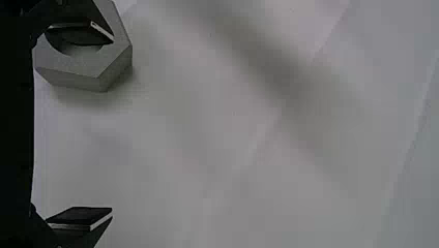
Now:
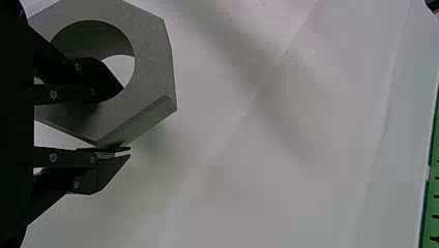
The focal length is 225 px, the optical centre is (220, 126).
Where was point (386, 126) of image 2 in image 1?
[420, 131]
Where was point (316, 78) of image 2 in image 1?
[344, 85]
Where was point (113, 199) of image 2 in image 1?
[156, 206]
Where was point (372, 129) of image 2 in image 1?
[403, 135]
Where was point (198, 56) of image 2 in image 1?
[227, 72]
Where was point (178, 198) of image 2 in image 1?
[210, 205]
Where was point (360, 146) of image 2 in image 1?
[388, 153]
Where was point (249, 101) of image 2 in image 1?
[275, 114]
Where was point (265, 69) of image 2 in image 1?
[292, 80]
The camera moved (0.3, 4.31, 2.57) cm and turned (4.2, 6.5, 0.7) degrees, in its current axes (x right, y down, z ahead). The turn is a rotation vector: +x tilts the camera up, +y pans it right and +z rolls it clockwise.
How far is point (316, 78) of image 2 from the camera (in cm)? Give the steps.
In image 1: (344, 85)
Lens distortion: small
Corrected for the turn = (344, 85) rotated by (-4.2, -6.5, -0.7) degrees = (311, 102)
Shift in y = 102 − 78 = 24 px
Pixels from centre = 102 − 126 = -24 px
Depth = (focal length × move down − pixels from centre × move ahead) / shift = (225 × 4.31 − (-24) × 2.57) / 24 = (969.75 − (-61.68)) / 24 = 1031.43 / 24 = 43.0 cm
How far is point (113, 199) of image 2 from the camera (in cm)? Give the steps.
In image 1: (156, 206)
Lens distortion: small
Corrected for the turn = (156, 206) rotated by (-4.2, -6.5, -0.7) degrees = (126, 230)
Shift in y = 230 − 199 = 31 px
Pixels from centre = 230 − 126 = 104 px
Depth = (focal length × move down − pixels from centre × move ahead) / shift = (225 × 4.31 − 104 × 2.57) / 31 = (969.75 − 267.28) / 31 = 702.47 / 31 = 22.7 cm
